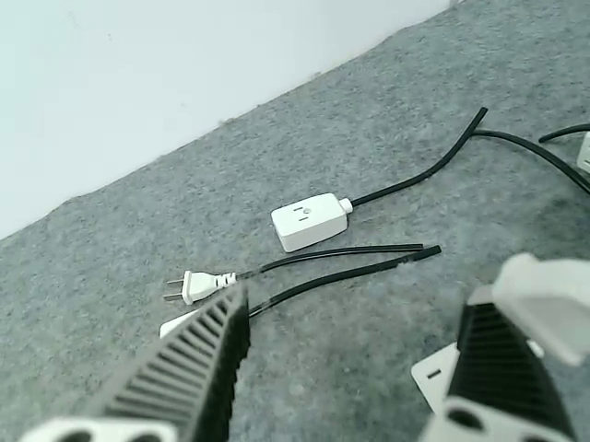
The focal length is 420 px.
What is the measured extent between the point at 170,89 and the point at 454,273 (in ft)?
1.098

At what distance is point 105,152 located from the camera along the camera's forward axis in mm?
442

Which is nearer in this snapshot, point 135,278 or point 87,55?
point 135,278

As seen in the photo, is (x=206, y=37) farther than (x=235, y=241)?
Yes

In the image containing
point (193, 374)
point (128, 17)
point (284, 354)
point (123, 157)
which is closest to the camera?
point (193, 374)

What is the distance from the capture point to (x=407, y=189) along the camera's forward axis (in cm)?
31.3

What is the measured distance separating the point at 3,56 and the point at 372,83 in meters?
0.348

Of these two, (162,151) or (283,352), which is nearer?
(283,352)

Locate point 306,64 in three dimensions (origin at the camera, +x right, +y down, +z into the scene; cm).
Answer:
(1.5, -17.6, 46.9)

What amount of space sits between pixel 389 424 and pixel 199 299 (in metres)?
0.152

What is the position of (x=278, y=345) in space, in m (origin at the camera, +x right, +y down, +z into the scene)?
(-0.009, 0.075, 0.252)

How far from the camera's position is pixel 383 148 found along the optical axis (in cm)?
35.6

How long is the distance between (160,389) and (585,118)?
1.149ft

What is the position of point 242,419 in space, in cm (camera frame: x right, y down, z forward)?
(-2.7, 10.8, 22.8)

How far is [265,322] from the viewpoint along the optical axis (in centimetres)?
26.7

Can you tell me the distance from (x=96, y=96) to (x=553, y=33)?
0.450 m

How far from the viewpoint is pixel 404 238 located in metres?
0.281

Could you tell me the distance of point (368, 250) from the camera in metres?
0.280

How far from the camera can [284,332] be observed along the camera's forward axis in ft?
0.845

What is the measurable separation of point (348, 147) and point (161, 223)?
182 mm

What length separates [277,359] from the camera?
246 millimetres

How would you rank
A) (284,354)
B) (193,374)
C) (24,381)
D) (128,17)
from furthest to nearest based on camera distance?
1. (128,17)
2. (24,381)
3. (284,354)
4. (193,374)

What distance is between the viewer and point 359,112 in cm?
40.6
